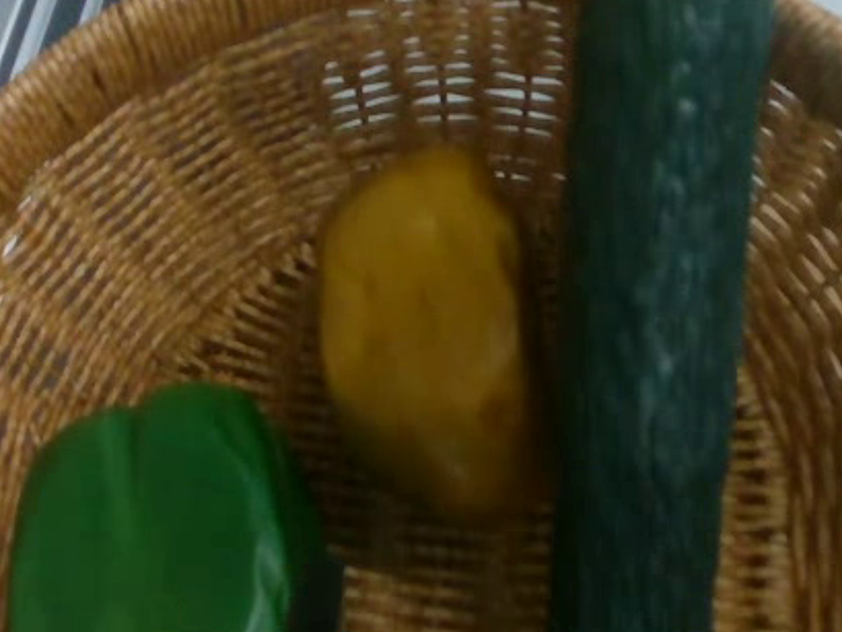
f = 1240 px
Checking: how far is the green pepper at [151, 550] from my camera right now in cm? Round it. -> 26
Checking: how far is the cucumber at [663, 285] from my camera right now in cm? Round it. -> 24
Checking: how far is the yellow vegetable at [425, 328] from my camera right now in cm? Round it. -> 28
